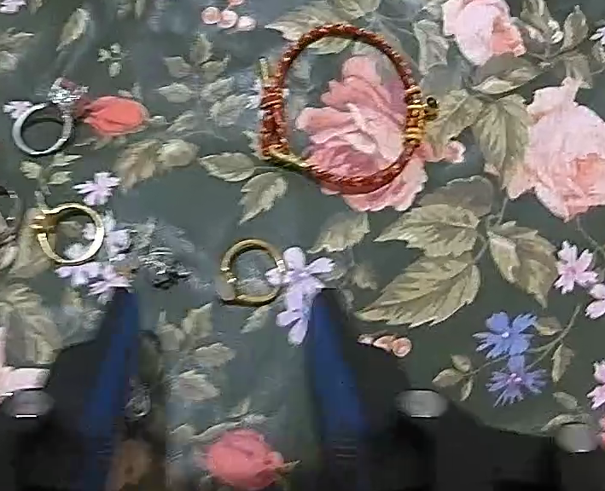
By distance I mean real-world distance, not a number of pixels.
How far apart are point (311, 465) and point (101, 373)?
0.210ft

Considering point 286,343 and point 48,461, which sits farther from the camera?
point 286,343

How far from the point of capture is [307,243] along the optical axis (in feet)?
0.53

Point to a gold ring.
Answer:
[247, 273]

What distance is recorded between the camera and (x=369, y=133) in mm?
178

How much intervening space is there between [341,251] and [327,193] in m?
0.02

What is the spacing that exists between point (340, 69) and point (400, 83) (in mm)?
23

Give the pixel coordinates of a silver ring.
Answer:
(43,127)

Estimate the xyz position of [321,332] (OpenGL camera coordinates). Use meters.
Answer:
(0.004, -0.018, -0.108)

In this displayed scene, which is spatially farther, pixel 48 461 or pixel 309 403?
pixel 309 403

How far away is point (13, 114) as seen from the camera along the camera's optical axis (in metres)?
0.17

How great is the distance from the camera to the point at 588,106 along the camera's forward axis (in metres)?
0.15

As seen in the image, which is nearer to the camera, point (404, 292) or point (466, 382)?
point (466, 382)

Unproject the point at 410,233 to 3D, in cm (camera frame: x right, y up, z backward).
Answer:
(3.3, 0.3, -15.9)

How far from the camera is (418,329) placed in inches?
5.50

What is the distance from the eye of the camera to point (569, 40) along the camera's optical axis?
178 mm

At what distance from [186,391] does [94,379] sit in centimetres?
5.5

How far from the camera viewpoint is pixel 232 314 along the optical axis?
14.9cm

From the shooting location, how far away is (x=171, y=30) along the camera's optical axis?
17.9cm
